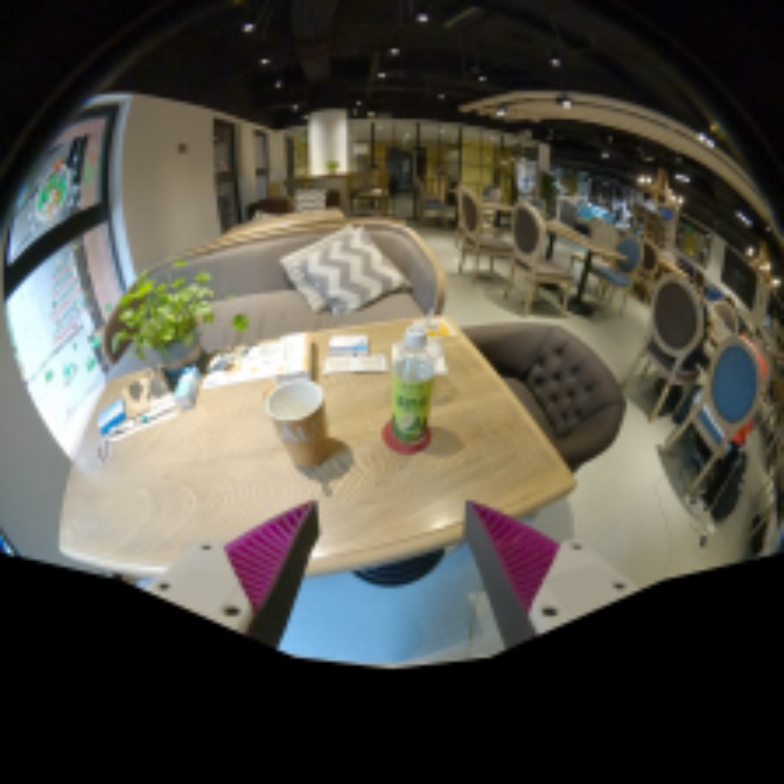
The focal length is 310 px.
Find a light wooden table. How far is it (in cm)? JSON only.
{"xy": [211, 474], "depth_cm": 47.2}
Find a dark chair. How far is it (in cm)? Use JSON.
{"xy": [561, 379], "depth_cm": 93.3}
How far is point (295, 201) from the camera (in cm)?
329.7
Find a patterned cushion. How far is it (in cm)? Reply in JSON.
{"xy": [344, 271], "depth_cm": 135.1}
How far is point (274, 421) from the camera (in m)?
0.42
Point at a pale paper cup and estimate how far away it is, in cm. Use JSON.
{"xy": [302, 421], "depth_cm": 41.8}
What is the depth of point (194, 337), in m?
0.65
